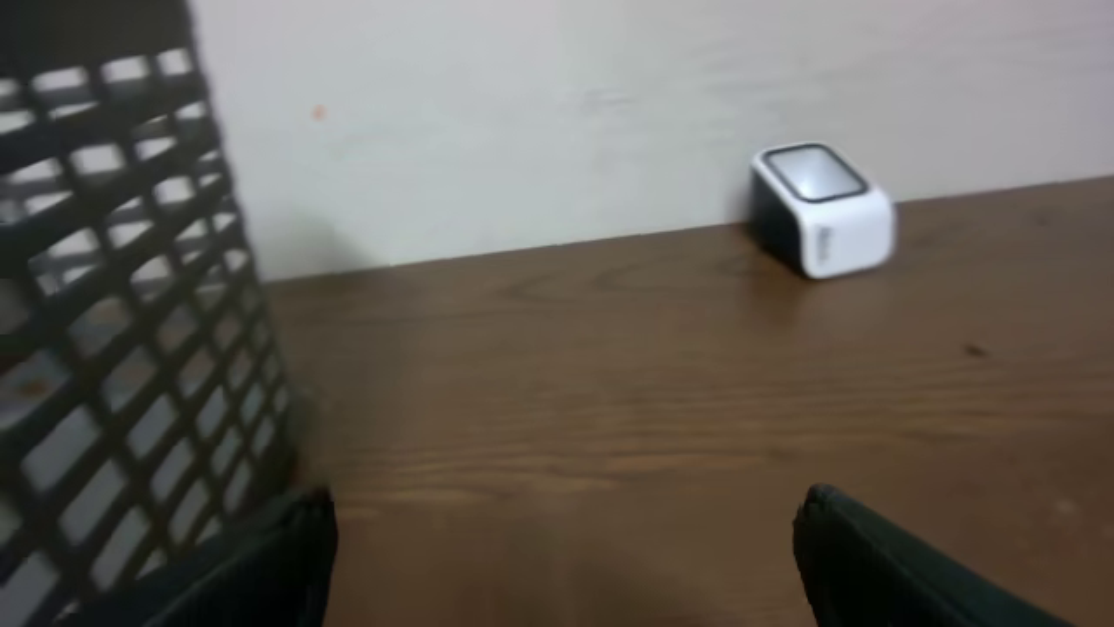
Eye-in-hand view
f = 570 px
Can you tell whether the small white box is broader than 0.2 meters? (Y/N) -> N
